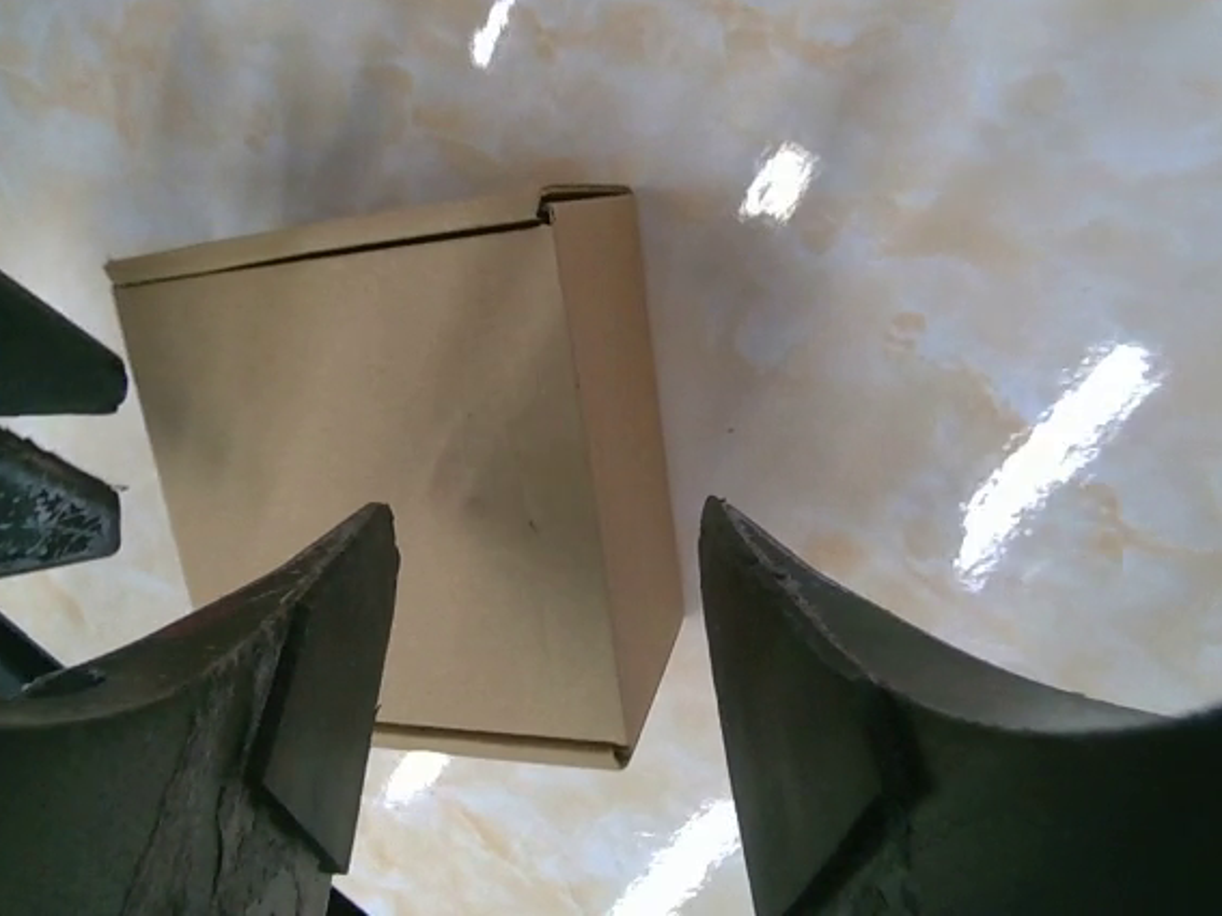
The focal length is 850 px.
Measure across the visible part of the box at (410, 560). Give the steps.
True span: about 11.1 cm
Opposite edges: (369, 216), (433, 749)
Span in the image = sqrt((433 - 369)^2 + (749 - 216)^2) = 537 px
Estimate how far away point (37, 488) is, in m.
0.146
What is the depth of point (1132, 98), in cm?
16.0
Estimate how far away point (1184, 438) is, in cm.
17.2
